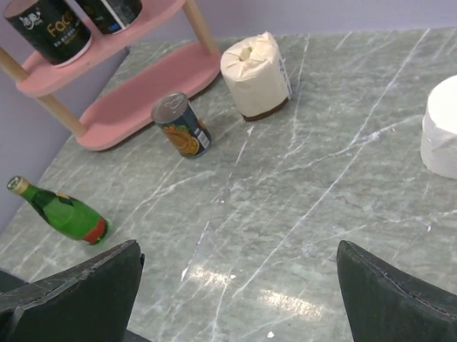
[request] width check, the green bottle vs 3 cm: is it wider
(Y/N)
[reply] Y
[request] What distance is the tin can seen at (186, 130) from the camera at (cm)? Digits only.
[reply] 62.6
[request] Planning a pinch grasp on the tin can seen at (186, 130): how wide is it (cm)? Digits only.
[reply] 6.4
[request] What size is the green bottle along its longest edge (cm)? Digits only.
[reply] 18.1
